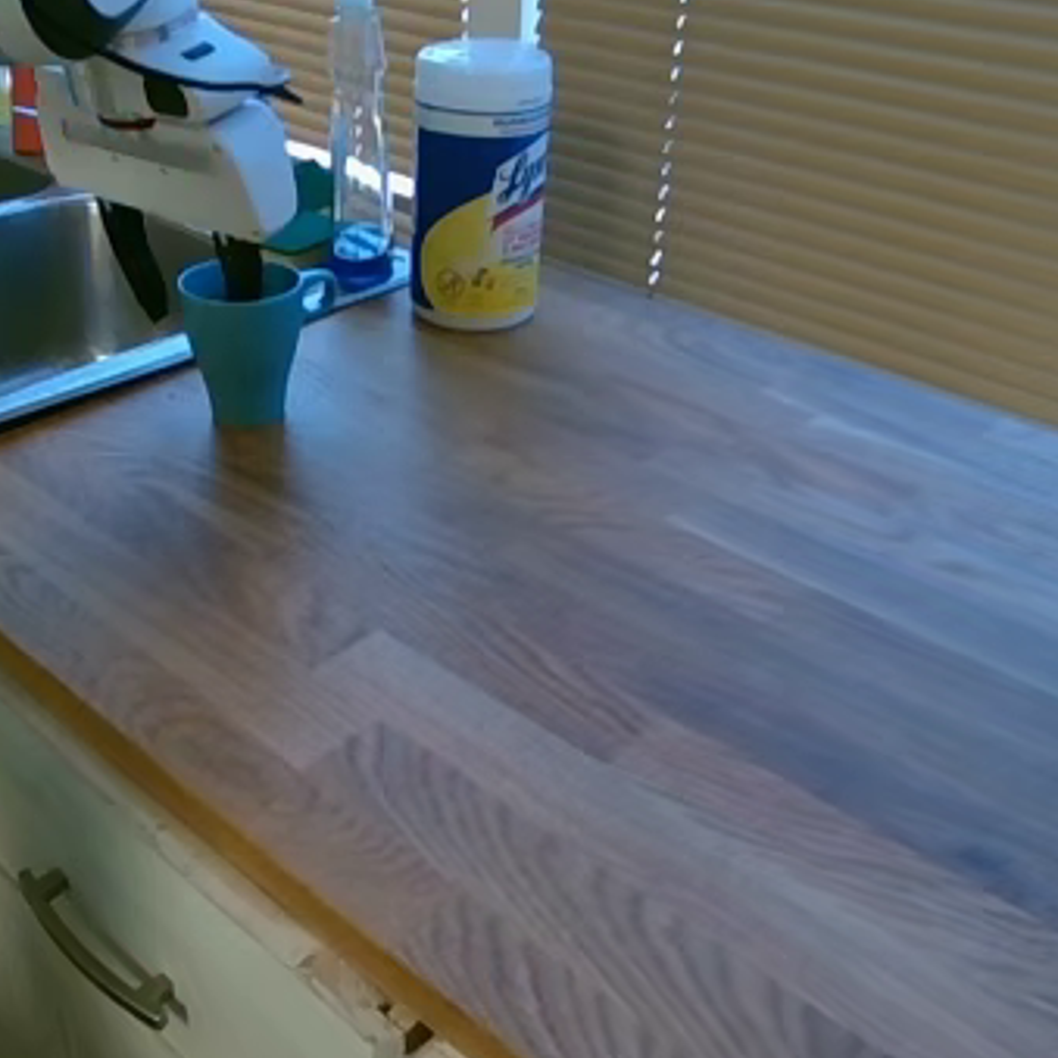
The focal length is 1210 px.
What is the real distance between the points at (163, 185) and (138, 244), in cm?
8.4
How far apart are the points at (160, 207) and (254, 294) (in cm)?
8.1
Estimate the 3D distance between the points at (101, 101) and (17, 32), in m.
0.12
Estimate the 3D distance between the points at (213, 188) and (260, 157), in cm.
4.1
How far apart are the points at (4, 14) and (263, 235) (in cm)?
19.5
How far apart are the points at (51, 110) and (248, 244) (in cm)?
15.7
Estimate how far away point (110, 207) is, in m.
0.81
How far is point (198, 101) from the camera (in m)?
0.67
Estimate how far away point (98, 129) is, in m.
0.77
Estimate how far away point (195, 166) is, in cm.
72.8
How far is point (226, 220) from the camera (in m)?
0.73
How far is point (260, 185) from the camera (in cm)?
70.4
